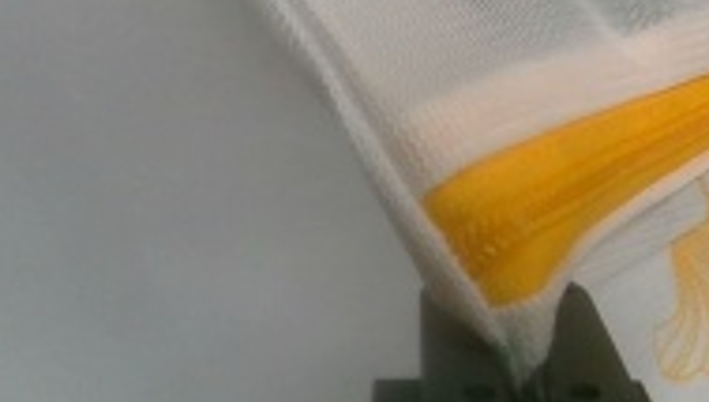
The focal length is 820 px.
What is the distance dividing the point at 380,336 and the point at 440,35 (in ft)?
0.212

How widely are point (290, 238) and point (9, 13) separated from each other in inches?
2.71

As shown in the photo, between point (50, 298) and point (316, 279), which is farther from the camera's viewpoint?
point (316, 279)

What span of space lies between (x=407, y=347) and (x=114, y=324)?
62mm

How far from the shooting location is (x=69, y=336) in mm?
152

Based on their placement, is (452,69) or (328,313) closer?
(452,69)

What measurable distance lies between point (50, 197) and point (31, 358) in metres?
0.030

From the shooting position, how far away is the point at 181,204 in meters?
0.168

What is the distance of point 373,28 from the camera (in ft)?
0.485

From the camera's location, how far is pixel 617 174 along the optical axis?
0.520ft

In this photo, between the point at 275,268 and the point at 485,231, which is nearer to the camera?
the point at 485,231

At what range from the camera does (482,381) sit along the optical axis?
0.280ft

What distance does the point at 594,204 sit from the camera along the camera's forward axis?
14.9cm

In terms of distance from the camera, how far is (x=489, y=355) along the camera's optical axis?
0.093 m

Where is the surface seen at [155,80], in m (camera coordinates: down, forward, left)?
(-0.024, 0.173, 0.040)

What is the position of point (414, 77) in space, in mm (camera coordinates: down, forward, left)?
(-22, 147, -11)

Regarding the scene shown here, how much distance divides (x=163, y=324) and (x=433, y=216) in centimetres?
6.3

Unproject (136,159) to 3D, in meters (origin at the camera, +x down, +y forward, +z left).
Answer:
(-0.008, 0.167, 0.043)

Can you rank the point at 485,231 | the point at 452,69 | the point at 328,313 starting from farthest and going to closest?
1. the point at 328,313
2. the point at 452,69
3. the point at 485,231

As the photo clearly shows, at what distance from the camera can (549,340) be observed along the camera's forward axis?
3.72 inches

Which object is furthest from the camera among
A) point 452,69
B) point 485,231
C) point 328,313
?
point 328,313

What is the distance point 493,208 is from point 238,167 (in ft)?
0.208

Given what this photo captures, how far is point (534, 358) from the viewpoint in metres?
0.095
